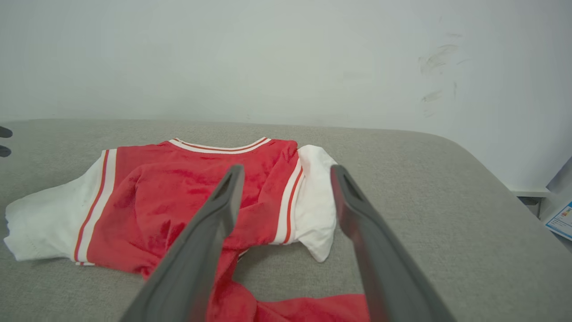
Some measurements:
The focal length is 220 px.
What's the distance from my viewpoint to point column 114, row 30?
(a) 25.4 cm
(b) 217.1 cm
(c) 51.9 cm
(d) 106.2 cm
(c) 51.9 cm
What's the distance from my viewpoint to point column 355, row 273?
(a) 20.0 cm
(b) 14.0 cm
(a) 20.0 cm
What's the distance from my viewpoint to point column 208, row 92?
(a) 400.6 cm
(b) 211.5 cm
(c) 111.7 cm
(d) 59.0 cm
(d) 59.0 cm
What's the distance from my viewpoint to point column 241, row 49?
(a) 80.6 cm
(b) 52.3 cm
(b) 52.3 cm
What's the distance from my viewpoint to point column 462, row 261?
(a) 43.3 cm
(b) 89.4 cm
(c) 21.0 cm
(d) 10.2 cm
(c) 21.0 cm
What's the distance from my viewpoint to point column 213, row 228?
(a) 4.7 cm
(b) 2.9 cm
(c) 7.6 cm
(c) 7.6 cm
i need the depth for point column 43, row 135
(a) 92.8 cm
(b) 40.4 cm
(c) 61.3 cm
(b) 40.4 cm
What's the as-the-crow-flies distance from point column 462, row 261 to point column 355, row 273?
(a) 22.2 cm
(b) 5.7 cm
(c) 11.3 cm
(c) 11.3 cm
